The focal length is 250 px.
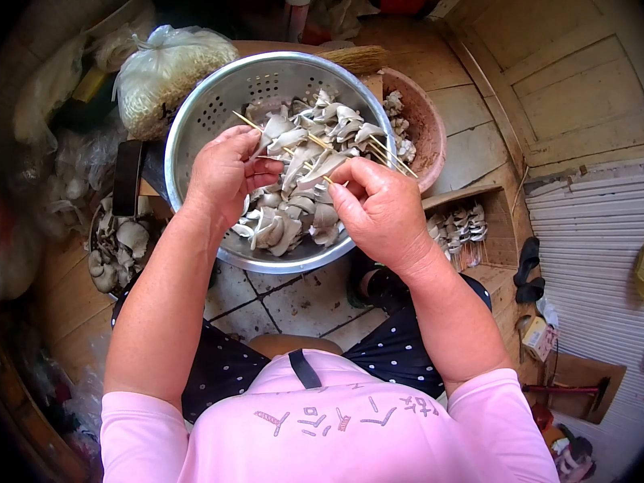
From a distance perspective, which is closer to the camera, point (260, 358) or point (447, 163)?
point (260, 358)

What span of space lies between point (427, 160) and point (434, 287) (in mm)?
551

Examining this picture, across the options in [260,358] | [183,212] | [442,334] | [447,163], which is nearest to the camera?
[183,212]

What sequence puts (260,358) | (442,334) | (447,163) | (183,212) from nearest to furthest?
(183,212), (442,334), (260,358), (447,163)

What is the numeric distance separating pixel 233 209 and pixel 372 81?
0.464m

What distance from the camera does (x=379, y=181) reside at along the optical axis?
0.685 ft

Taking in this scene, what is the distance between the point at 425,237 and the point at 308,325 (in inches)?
23.25

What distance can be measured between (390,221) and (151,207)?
615 mm

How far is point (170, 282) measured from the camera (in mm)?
192

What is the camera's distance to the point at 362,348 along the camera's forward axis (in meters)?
0.409

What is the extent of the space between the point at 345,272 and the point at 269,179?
48.5cm

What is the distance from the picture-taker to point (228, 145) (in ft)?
0.719

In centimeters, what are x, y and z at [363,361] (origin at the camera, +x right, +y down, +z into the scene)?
(7.0, 20.9, 39.0)

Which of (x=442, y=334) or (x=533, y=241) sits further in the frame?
(x=533, y=241)

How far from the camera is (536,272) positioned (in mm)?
939

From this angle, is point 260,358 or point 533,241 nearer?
point 260,358

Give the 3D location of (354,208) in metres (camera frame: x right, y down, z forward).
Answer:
(0.030, -0.030, 0.226)

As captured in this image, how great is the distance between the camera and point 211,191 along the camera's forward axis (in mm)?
209

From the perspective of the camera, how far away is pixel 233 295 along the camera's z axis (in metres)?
0.689

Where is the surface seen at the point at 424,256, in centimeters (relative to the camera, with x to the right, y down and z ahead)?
(9.6, 1.5, 21.9)

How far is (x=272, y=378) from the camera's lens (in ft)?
1.045

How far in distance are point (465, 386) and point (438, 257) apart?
0.550 ft

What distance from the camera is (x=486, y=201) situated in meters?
0.691
